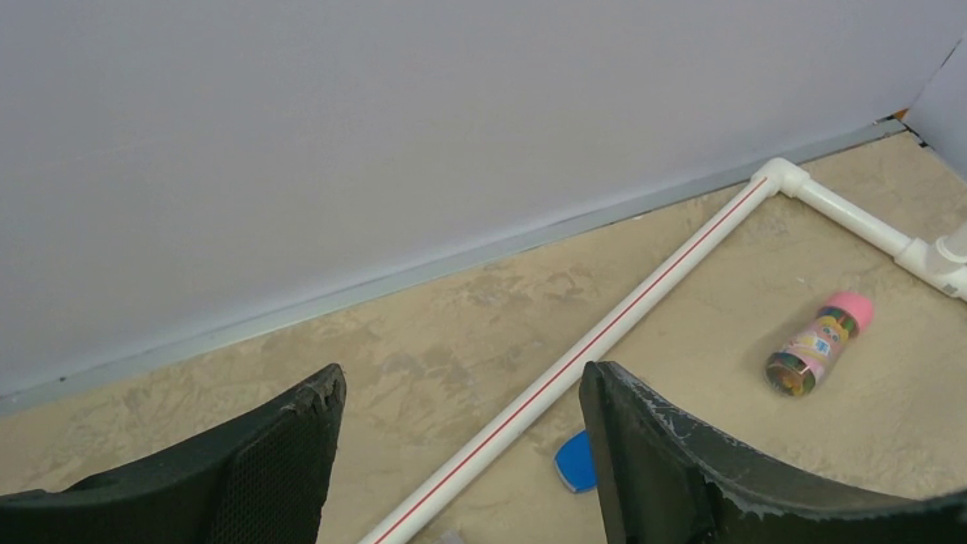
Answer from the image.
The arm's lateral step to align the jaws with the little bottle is 0.27 metres to the right.
